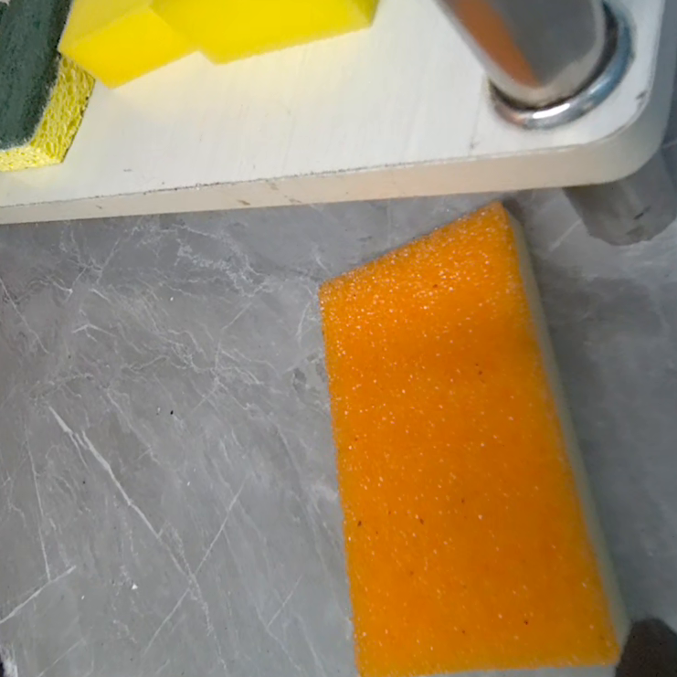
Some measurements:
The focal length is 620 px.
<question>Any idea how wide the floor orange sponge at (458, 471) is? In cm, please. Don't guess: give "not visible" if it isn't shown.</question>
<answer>6.9</answer>
